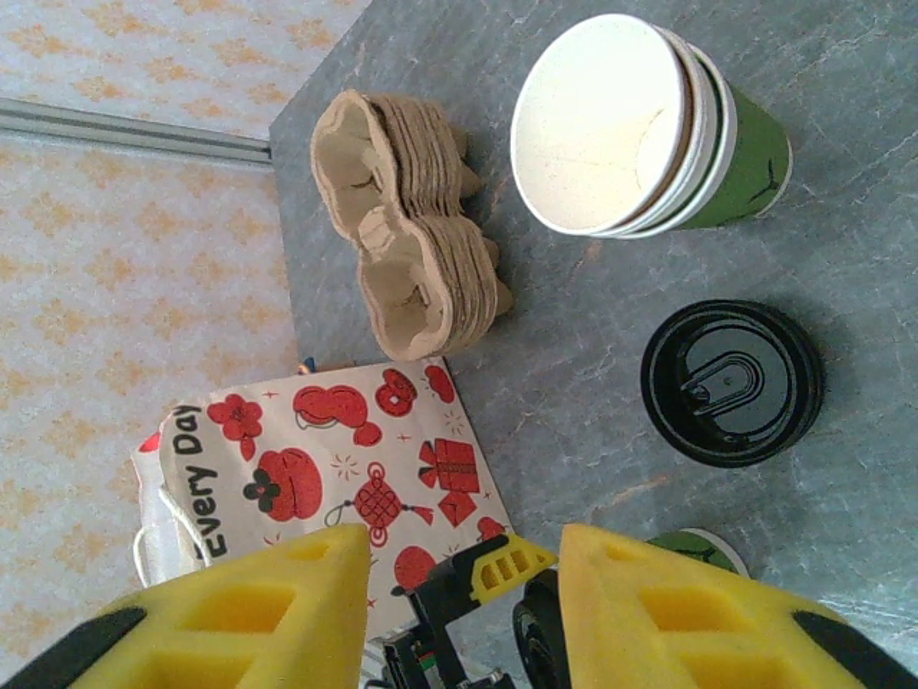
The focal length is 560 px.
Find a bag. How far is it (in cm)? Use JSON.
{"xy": [268, 462], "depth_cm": 40.6}
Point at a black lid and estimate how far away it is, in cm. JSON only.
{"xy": [732, 372], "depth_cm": 30.7}
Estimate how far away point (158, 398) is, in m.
0.77
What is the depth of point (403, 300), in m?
0.48
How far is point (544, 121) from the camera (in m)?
0.25
